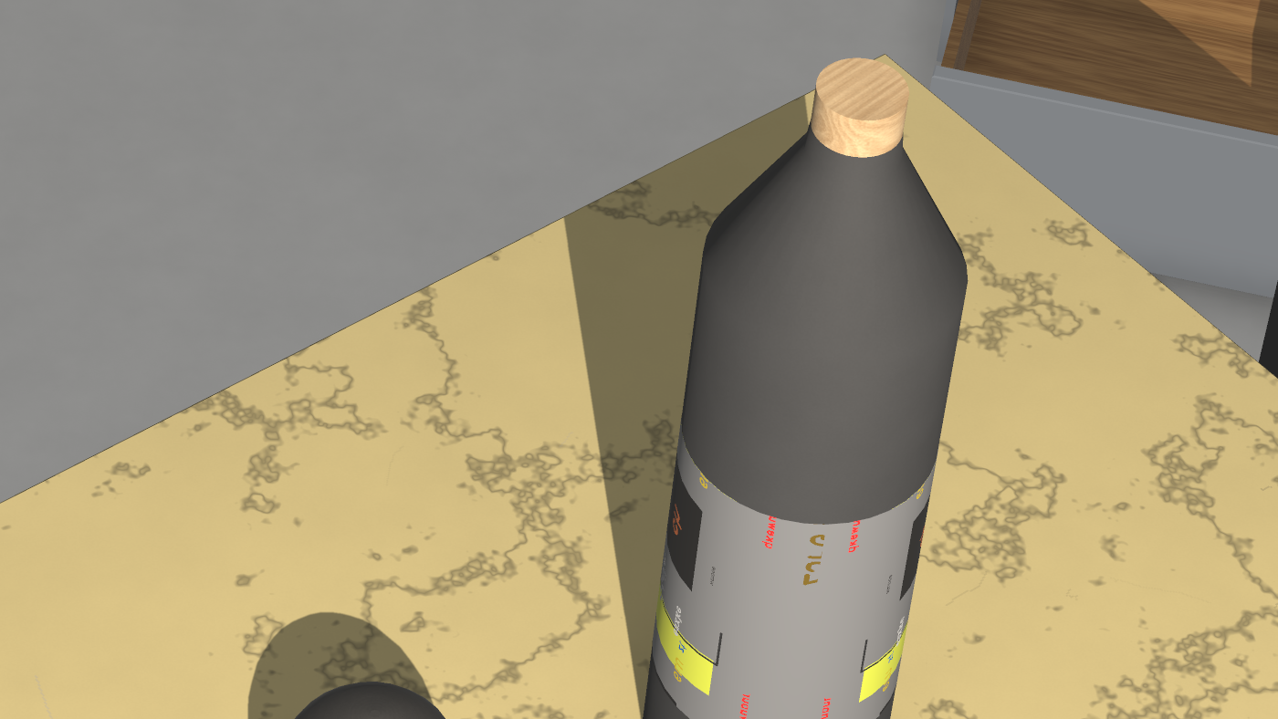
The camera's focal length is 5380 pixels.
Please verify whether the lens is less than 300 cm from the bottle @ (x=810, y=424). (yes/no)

yes

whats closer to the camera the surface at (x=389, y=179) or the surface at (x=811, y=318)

the surface at (x=811, y=318)

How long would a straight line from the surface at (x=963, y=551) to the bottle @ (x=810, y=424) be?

~26 cm

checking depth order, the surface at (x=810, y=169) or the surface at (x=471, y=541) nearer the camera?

the surface at (x=810, y=169)

